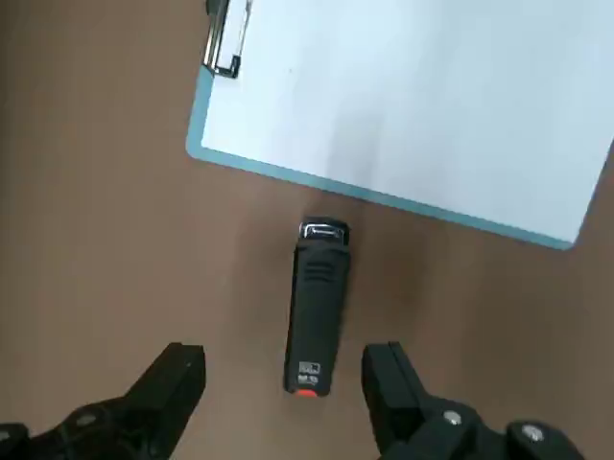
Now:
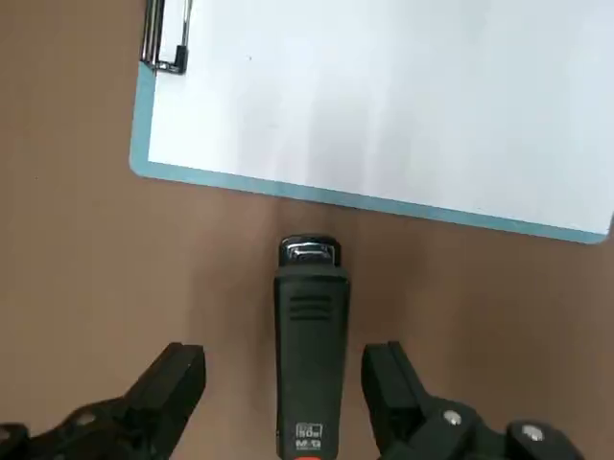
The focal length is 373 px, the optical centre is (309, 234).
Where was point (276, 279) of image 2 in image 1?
[297, 248]
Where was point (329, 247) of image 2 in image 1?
[340, 230]
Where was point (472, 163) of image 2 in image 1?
[466, 172]
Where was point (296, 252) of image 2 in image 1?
[313, 230]
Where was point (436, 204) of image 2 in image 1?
[432, 203]
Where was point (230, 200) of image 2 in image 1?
[264, 184]
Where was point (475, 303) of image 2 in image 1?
[456, 288]
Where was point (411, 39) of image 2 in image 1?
[425, 64]
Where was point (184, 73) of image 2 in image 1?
[237, 77]
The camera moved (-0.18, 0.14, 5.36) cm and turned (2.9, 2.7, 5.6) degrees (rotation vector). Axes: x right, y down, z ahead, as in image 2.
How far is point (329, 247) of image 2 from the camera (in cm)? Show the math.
Match in image 1: (340, 230)
Lens distortion: small
Without the rotation = (340, 230) rotated by (-2.9, -2.7, -5.6) degrees = (323, 247)
Shift in x = 323 - 329 = -6 px, too small to triangulate
Estimated depth ~ 22.7 cm
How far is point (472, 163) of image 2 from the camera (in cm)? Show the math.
Match in image 1: (466, 172)
Lens distortion: small
Without the rotation = (466, 172) rotated by (-2.9, -2.7, -5.6) degrees = (439, 178)
Shift in x = 439 - 472 = -33 px
Pixels from centre = 439 - 309 = 130 px
Depth = (focal length * move right - pixels from centre * move ahead) / shift = (373 * (-0.18) - 130 * 5.36) / (-33) = (-67.14 - 696.8) / (-33) = -763.94 / (-33) = 23.1 cm
